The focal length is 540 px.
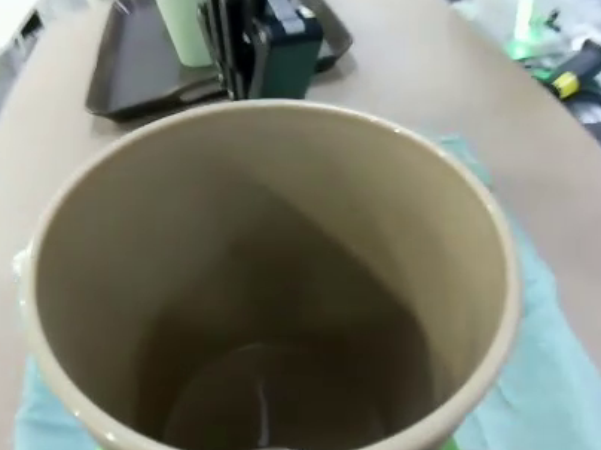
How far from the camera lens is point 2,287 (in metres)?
0.381

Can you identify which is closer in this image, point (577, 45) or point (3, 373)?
point (3, 373)

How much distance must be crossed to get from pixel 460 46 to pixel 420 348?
496 millimetres

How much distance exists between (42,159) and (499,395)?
46.9cm

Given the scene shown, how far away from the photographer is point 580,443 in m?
0.220

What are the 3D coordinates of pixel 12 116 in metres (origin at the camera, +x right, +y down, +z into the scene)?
(-0.354, -0.139, 0.596)

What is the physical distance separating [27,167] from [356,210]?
1.562 feet

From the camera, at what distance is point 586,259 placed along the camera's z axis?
0.328 metres

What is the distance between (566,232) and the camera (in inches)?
13.65

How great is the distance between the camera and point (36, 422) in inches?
10.34

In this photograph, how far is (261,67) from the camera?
0.249 meters

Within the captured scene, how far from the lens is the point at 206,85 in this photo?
1.711 feet

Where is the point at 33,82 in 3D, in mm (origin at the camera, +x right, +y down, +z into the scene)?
(-361, -199, 659)

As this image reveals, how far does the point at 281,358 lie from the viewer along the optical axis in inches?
6.62

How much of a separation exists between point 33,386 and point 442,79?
441 millimetres

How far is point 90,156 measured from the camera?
1.624 ft

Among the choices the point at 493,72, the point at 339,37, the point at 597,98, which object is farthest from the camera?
the point at 597,98

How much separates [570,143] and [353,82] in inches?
8.54

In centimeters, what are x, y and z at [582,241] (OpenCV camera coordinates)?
(19.5, 1.0, 33.9)

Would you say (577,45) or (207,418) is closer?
(207,418)

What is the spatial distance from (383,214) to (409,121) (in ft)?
1.160

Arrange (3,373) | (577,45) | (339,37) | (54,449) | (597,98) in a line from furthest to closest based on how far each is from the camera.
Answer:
(577,45) > (597,98) > (339,37) > (3,373) > (54,449)
